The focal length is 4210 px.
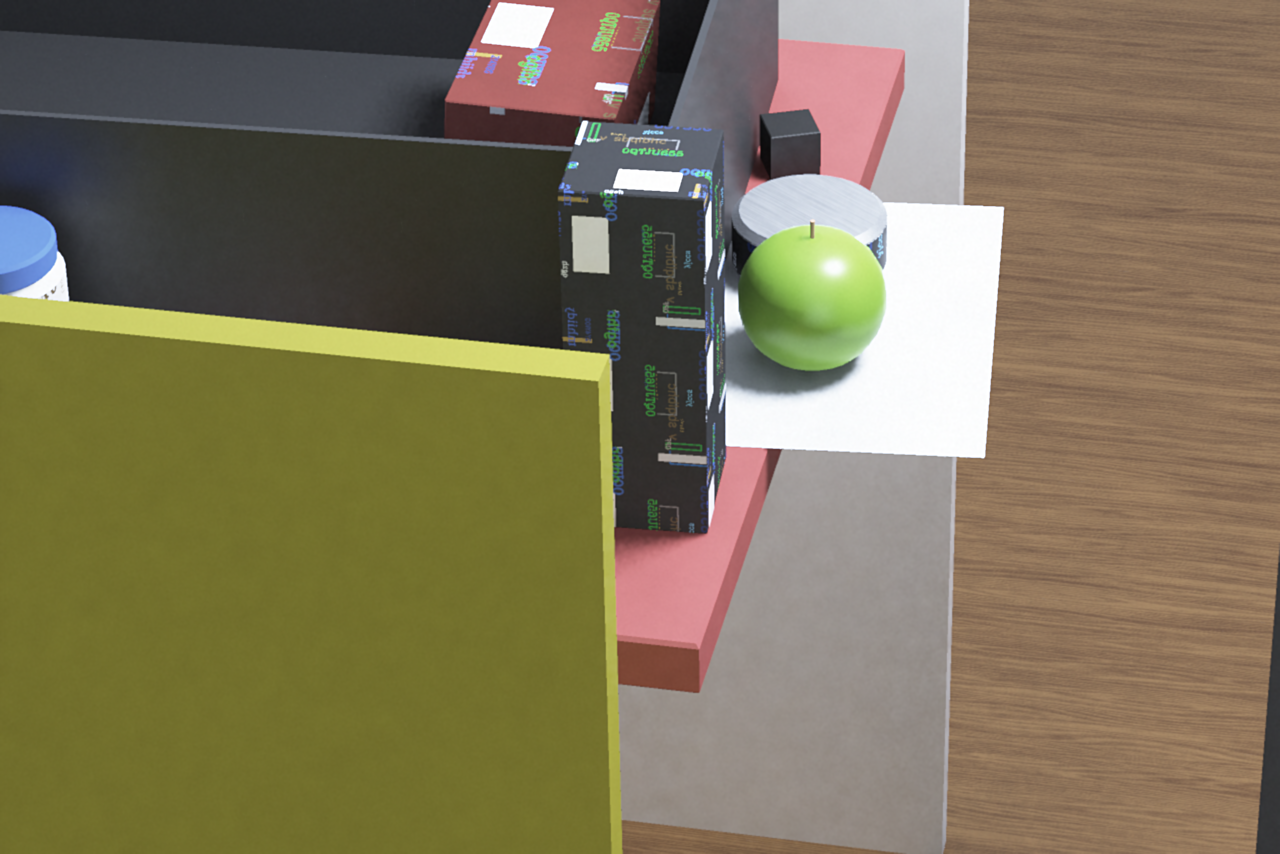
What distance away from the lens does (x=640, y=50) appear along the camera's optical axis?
7.725 feet

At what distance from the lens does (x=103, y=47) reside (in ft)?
8.312

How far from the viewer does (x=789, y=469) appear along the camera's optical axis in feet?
9.608

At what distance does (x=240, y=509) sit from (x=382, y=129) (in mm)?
741

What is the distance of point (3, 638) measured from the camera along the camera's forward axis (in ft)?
5.887

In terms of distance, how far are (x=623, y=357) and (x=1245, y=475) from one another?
154.9 centimetres

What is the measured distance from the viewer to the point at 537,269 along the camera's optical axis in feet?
6.934

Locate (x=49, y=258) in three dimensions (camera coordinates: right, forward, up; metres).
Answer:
(-0.294, 2.096, 0.084)

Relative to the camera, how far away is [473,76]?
7.593 ft

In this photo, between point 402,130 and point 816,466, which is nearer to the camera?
point 402,130

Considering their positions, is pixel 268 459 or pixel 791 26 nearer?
pixel 268 459

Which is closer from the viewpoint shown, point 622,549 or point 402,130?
point 622,549

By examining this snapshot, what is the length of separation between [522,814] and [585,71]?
25.62 inches

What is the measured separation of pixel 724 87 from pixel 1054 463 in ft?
4.325

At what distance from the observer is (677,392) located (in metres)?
2.048

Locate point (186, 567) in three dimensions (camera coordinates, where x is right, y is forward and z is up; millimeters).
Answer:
(-189, 1752, -59)

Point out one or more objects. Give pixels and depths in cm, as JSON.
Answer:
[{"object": "box", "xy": [651, 309], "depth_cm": 202.4}]

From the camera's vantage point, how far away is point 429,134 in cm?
243.5
